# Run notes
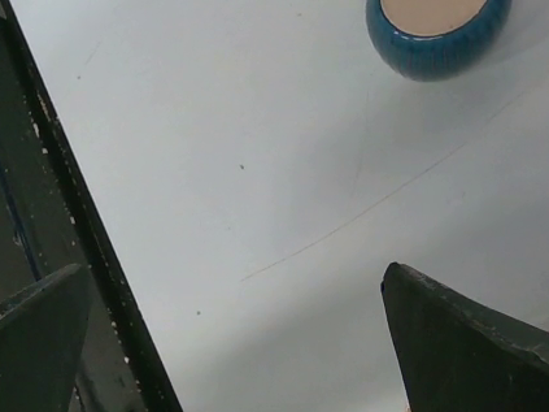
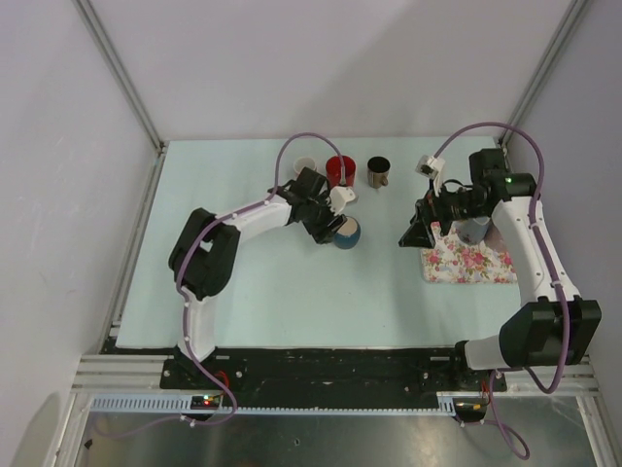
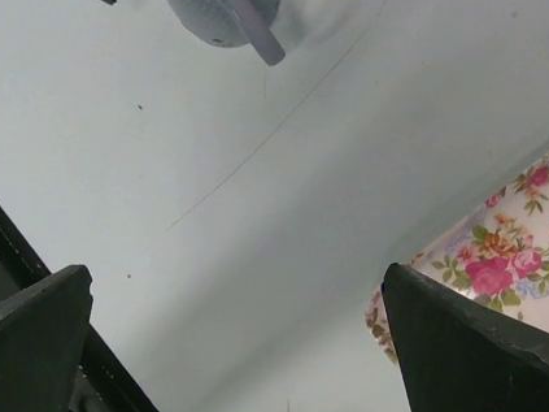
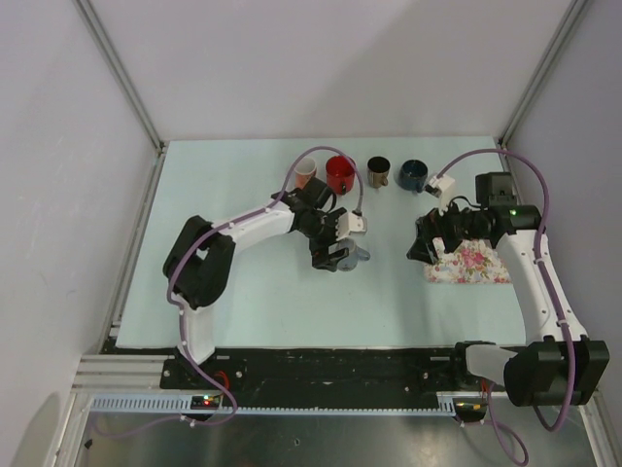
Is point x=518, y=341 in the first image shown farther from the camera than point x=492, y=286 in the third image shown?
no

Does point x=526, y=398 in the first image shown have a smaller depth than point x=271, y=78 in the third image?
yes

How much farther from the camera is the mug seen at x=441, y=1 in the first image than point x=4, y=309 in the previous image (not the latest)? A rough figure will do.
20 cm

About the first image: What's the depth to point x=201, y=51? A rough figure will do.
about 42 cm

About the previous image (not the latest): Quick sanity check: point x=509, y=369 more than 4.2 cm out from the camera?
yes

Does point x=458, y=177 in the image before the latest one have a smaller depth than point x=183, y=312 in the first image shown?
yes

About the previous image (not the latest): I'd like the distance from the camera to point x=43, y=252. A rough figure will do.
about 37 cm

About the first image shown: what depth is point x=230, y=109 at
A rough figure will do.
about 41 cm

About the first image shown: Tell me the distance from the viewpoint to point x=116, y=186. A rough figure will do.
about 44 cm

